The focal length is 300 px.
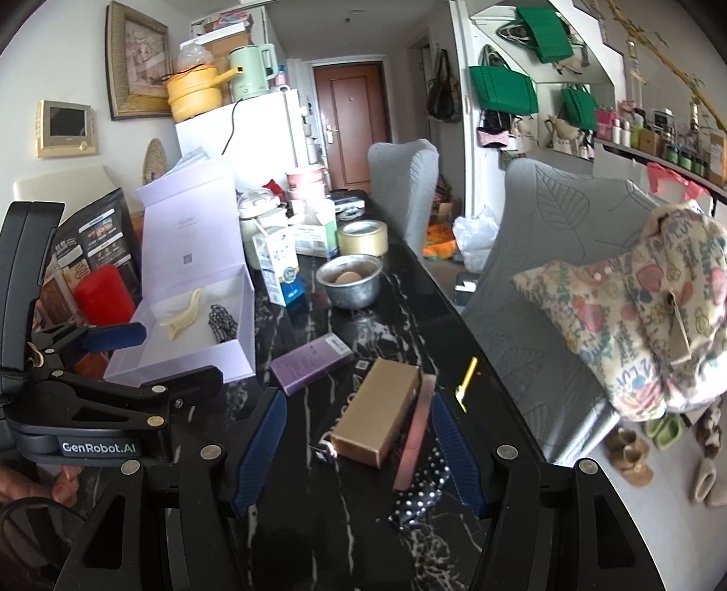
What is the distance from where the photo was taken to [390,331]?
38.7 centimetres

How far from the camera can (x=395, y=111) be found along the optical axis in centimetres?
317.0

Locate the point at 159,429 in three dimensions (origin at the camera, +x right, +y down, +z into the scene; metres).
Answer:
(-0.077, 0.049, 0.083)

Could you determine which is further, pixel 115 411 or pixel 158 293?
pixel 158 293

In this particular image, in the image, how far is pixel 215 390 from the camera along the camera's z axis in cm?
14.4

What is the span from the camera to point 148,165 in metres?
0.592

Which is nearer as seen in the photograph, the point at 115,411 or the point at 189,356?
the point at 115,411

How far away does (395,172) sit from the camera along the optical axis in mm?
840

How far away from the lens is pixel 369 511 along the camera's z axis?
19.4 cm

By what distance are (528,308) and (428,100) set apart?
2156 millimetres

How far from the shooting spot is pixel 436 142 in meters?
2.489

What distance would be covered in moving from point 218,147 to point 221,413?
40.95 inches

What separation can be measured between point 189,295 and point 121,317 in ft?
0.463

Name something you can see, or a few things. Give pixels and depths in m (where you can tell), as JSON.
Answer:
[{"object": "polka-dot bow", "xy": [424, 485], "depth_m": 0.184}, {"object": "checked scrunchie", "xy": [222, 323], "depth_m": 0.409}, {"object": "gold box", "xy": [378, 412], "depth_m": 0.239}, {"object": "cream hair clip", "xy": [184, 313], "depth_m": 0.441}, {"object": "yellow lollipop", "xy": [466, 383]}, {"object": "purple box", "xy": [311, 364], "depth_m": 0.328}]

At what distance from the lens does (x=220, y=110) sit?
0.869m

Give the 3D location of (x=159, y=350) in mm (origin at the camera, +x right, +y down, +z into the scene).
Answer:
(-336, 85, 396)

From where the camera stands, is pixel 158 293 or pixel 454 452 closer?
pixel 454 452

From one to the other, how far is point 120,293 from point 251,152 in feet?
2.683
